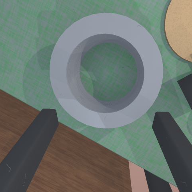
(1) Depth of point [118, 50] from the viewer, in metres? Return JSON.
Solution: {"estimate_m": 0.167}
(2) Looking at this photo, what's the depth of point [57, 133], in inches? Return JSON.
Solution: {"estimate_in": 28.9}
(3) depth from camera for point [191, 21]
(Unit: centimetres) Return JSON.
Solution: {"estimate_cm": 14.3}
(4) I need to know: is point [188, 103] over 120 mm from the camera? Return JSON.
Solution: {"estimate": true}
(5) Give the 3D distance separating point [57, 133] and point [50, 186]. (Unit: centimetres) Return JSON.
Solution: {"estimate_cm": 28.8}
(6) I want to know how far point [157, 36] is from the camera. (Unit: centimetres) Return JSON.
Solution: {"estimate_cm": 15.6}
